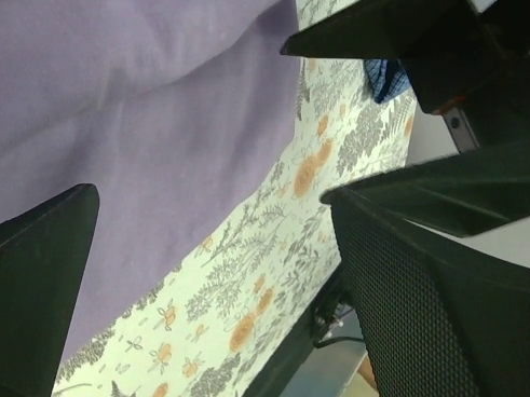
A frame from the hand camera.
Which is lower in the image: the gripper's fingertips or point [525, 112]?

The gripper's fingertips.

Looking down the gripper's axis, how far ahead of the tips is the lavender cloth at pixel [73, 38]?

17 millimetres.

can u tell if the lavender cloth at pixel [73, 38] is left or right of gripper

Left.

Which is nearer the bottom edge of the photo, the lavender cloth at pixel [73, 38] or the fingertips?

The fingertips.

